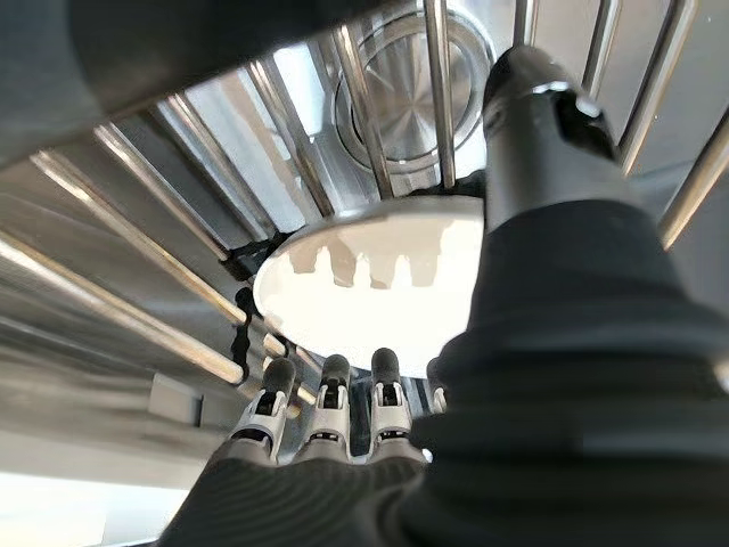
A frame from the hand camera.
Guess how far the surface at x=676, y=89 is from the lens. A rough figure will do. Roughly 13 inches
